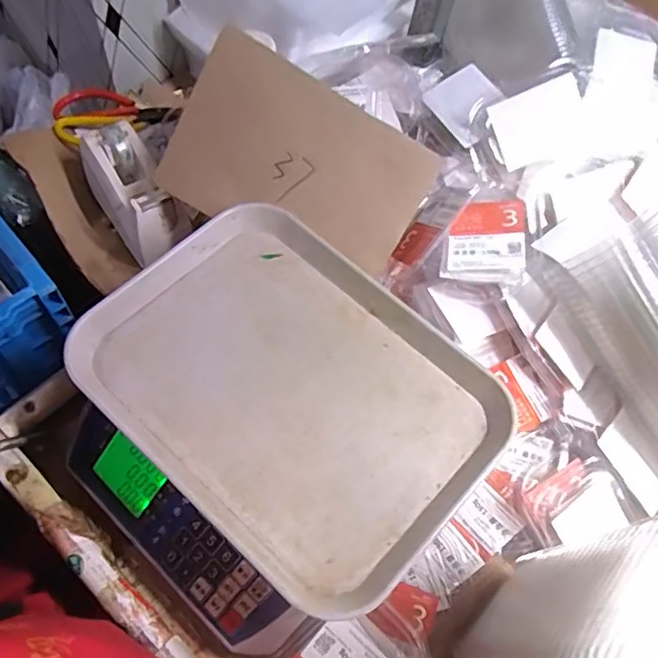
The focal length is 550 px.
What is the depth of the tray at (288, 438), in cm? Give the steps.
Edges: (154, 261), (431, 541)
Physical span ≈ 28.4 cm
Span in pixels = √((431 − 154)² + (541 − 261)²) = 394 px
Depth = focal length × physical span ÷ span in pixels = 550 × 28.4 ÷ 394 = 39.6 cm
